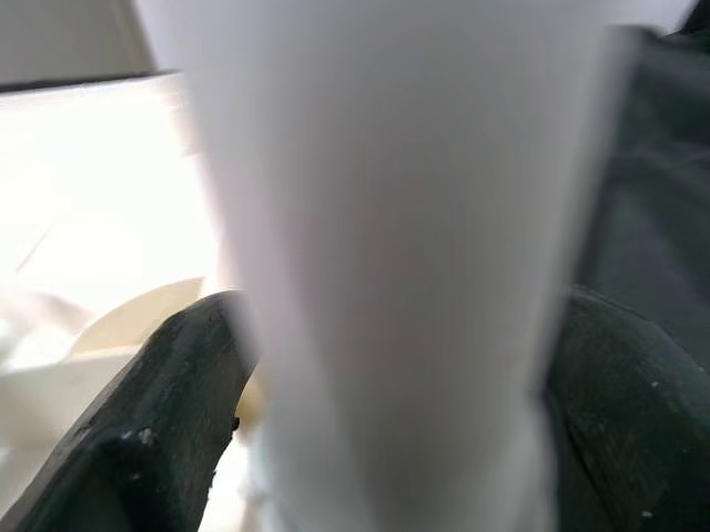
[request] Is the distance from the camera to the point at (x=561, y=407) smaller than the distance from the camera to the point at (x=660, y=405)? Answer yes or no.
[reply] no
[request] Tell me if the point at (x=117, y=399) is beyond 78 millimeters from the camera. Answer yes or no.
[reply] no
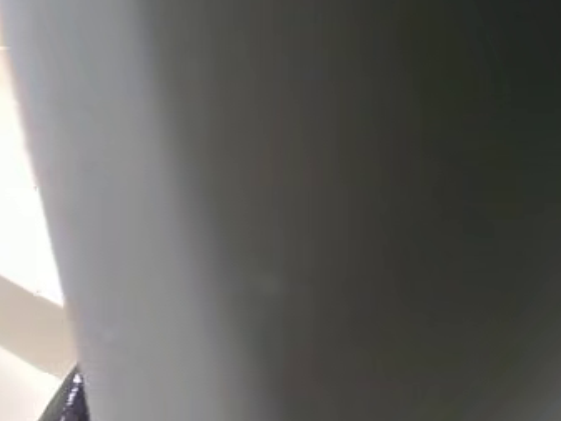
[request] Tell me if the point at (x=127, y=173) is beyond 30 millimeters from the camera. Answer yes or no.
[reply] yes
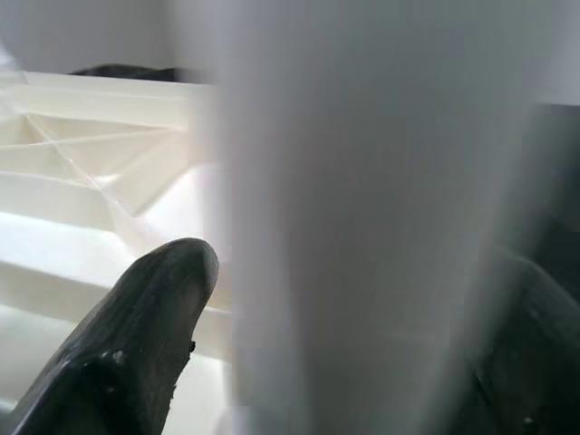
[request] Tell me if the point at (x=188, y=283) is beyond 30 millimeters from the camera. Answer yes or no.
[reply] yes
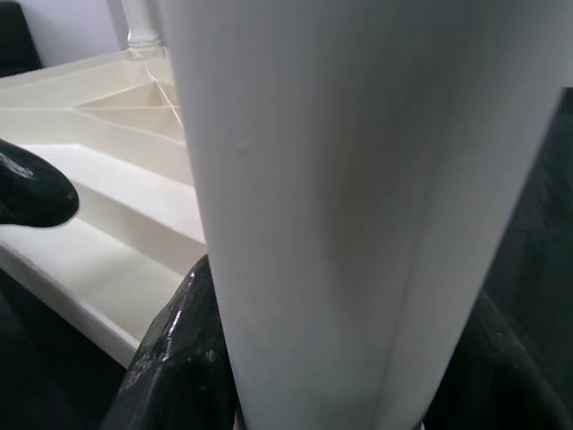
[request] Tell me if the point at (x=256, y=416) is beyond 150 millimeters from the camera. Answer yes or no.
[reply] no
